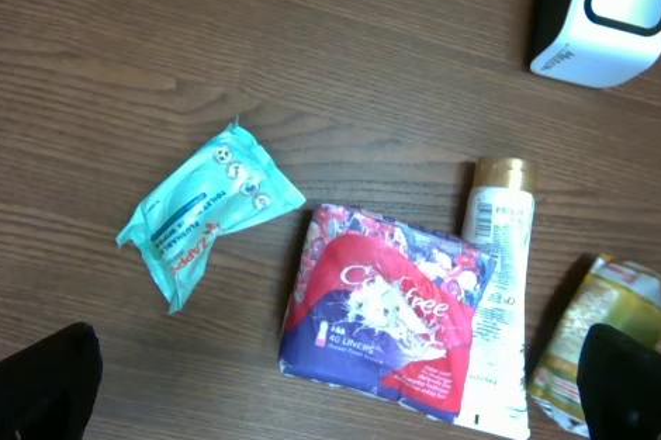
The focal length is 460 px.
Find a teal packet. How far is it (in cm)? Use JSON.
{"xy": [227, 191], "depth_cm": 33.1}
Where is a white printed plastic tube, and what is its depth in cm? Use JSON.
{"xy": [502, 203], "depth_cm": 34.0}
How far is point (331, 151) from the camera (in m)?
0.37
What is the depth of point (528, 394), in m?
0.38
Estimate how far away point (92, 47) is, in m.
0.35
